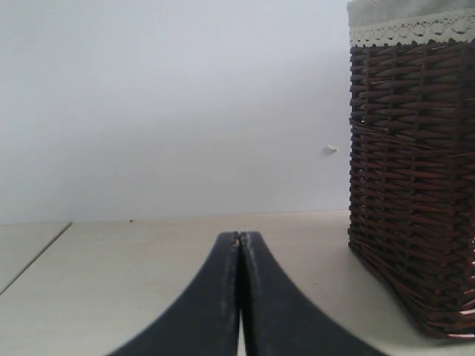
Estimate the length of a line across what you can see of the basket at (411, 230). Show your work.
Actual span ≈ 29.1 cm
Edges: (411, 44), (411, 319)
Span in pixels = 319 − 44 = 275 px
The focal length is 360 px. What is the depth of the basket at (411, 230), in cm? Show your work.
Distance = focal length × actual span / span in pixels = 360 × 29.1 / 275 = 38.1 cm
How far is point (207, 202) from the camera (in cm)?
70.8
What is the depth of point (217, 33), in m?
0.615
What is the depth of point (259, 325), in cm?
6.7
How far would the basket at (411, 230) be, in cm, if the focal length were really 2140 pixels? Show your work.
Distance = focal length × actual span / span in pixels = 2140 × 29.1 / 275 = 226.5 cm
